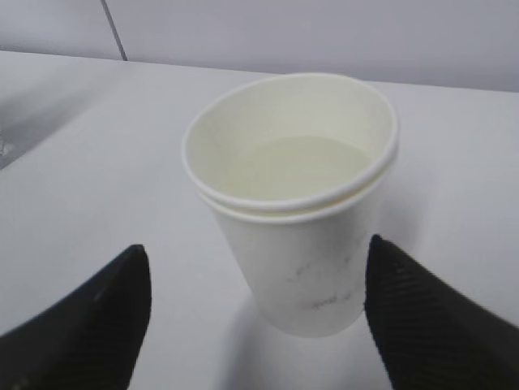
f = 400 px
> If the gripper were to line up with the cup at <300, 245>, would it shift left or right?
Right, no doubt.
